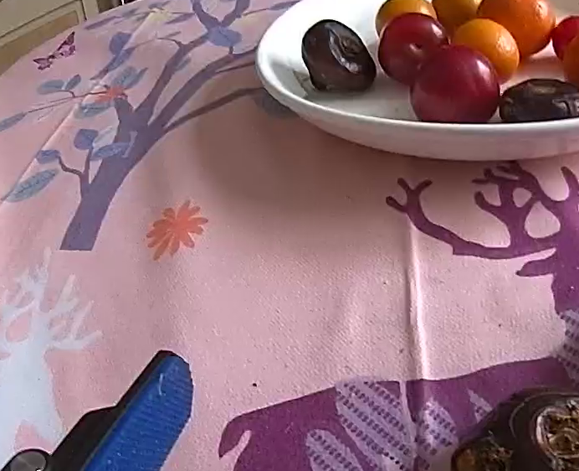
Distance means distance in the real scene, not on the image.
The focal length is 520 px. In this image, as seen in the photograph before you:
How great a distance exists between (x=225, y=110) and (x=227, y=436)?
0.669 feet

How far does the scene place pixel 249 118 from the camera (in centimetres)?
29.2

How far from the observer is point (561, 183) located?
0.642 ft

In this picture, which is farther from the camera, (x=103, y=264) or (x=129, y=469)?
(x=103, y=264)

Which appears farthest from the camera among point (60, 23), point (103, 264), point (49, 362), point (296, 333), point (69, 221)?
point (60, 23)

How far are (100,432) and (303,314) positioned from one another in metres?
0.108

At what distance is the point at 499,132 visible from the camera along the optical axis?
171mm

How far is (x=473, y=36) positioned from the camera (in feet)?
0.753

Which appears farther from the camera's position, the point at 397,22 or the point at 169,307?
the point at 397,22

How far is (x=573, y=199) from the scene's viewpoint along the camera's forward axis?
0.187m

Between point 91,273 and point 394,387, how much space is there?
0.499 ft

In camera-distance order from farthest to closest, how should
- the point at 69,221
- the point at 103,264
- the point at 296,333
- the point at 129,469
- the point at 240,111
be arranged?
the point at 240,111, the point at 69,221, the point at 103,264, the point at 296,333, the point at 129,469

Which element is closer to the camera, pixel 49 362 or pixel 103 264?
pixel 49 362

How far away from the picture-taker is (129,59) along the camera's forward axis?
16.88 inches

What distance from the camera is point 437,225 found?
19.8 cm

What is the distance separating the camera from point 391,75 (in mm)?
258

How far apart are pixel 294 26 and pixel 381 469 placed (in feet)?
0.880

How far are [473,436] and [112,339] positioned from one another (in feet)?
0.475

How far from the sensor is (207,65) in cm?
36.6

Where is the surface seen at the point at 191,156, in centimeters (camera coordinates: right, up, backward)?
(-5.5, 4.3, -28.0)

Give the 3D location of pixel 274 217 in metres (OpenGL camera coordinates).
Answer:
(-0.007, 0.008, -0.227)

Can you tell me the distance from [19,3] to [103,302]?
3.752 feet

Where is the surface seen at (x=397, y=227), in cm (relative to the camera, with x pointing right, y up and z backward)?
(4.3, 0.3, -20.2)
